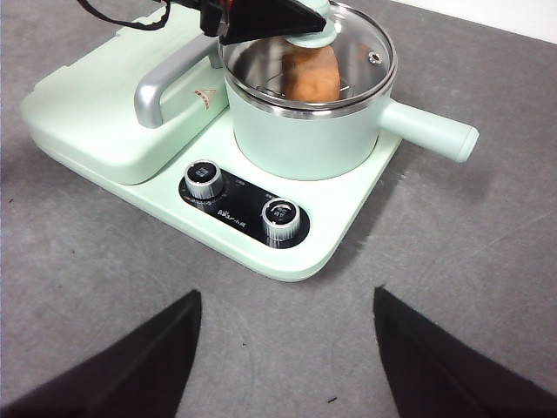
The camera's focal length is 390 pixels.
TCP advance needed to reach the potato at x=312, y=73 (meters): 0.264
L/R offset from the jaws to the potato at x=312, y=73 (meters; use signs: + is right): 0.024
